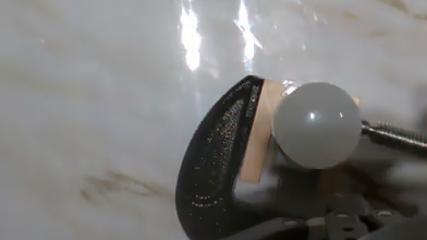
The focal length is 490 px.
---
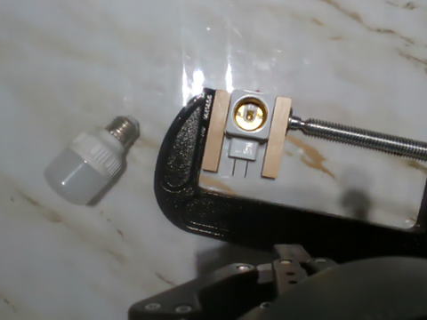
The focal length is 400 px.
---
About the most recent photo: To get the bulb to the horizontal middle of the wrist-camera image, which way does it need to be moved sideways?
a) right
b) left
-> a
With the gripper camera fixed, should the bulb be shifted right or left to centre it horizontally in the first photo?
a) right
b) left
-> b
